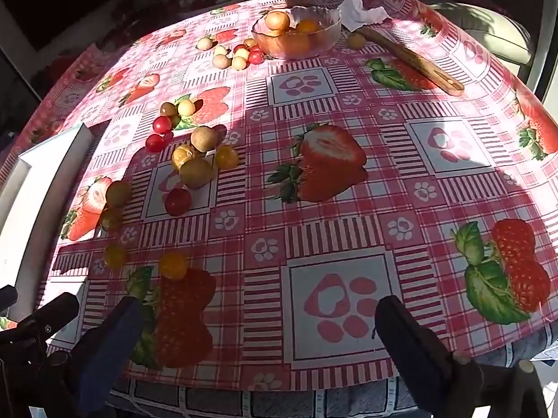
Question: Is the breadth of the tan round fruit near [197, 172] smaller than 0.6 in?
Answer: no

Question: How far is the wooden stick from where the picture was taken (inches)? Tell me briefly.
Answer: Close to 8.9 in.

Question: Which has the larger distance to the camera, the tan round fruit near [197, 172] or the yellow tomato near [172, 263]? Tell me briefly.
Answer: The tan round fruit.

